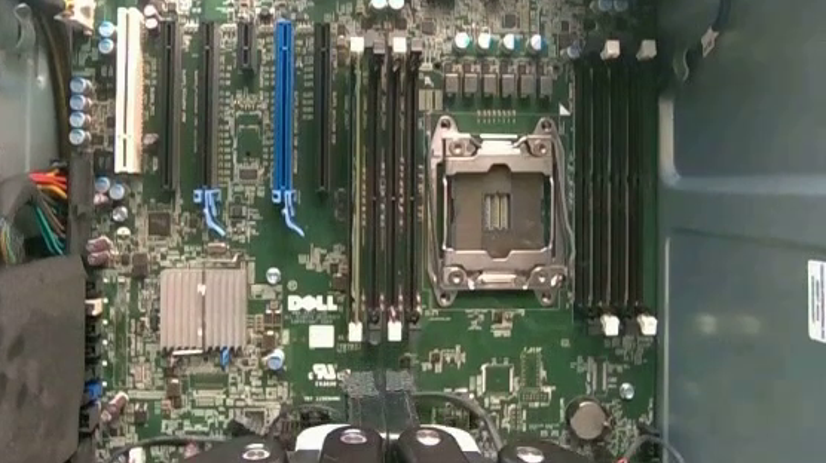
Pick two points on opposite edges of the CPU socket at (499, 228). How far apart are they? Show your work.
Real span ≈ 8.5 cm
Edges: (499, 135), (499, 290)
Span in the image = 290 − 135 = 155 px
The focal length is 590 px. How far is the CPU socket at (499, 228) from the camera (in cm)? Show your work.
Depth = focal length × real span ÷ span in the image = 590 × 8.5 ÷ 155 = 32.4 cm
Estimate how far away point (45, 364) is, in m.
0.253
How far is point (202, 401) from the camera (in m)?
0.318
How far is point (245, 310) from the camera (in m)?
0.315
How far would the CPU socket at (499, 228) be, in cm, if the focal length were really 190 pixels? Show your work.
Depth = focal length × real span ÷ span in the image = 190 × 8.5 ÷ 155 = 10.4 cm
